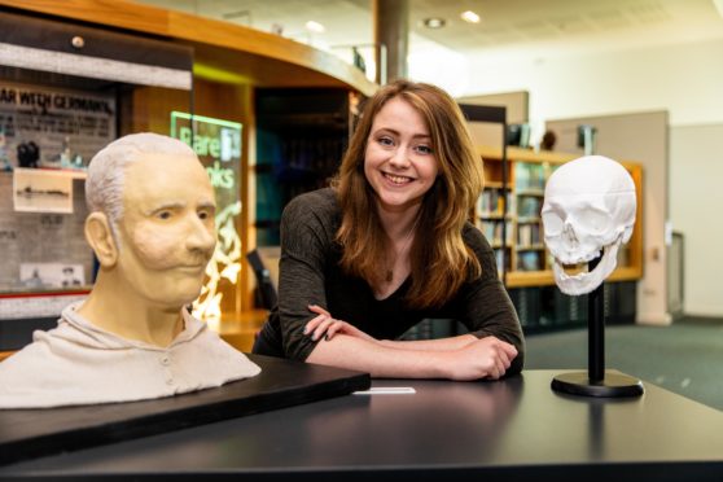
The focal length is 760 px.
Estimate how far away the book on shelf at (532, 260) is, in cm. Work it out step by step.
Edges: (517, 258), (543, 258)
Physical size ≈ 29.3 cm
Apparent size = 543 − 517 = 26 px
Depth = focal length × physical size ÷ apparent size = 760 × 29.3 ÷ 26 = 856.5 cm
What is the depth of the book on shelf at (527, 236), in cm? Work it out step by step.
Edges: (517, 234), (541, 234)
Physical size ≈ 27.4 cm
Apparent size = 541 − 517 = 24 px
Depth = focal length × physical size ÷ apparent size = 760 × 27.4 ÷ 24 = 867.7 cm
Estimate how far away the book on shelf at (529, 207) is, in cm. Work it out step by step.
Edges: (517, 205), (542, 205)
Physical size ≈ 28.8 cm
Apparent size = 542 − 517 = 25 px
Depth = focal length × physical size ÷ apparent size = 760 × 28.8 ÷ 25 = 875.5 cm
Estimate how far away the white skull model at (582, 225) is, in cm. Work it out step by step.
Edges: (589, 155), (589, 293)
Physical size ≈ 26.5 cm
Apparent size = 293 − 155 = 138 px
Depth = focal length × physical size ÷ apparent size = 760 × 26.5 ÷ 138 = 145.9 cm
